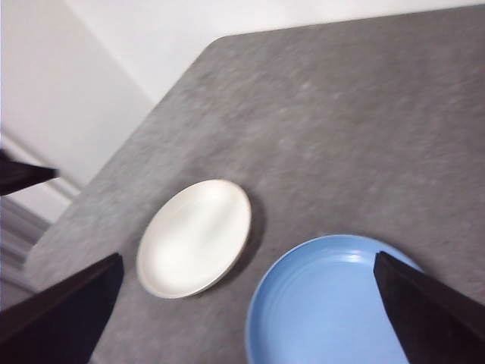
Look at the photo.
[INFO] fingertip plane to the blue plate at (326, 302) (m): 0.20
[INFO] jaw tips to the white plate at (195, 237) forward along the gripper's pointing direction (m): 0.37
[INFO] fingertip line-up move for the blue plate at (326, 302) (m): right by 0.09 / down by 0.19
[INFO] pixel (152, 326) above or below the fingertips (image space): below
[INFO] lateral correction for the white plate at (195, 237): left
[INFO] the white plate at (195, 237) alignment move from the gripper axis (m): left by 0.08 / down by 0.21
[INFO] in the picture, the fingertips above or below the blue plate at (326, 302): above
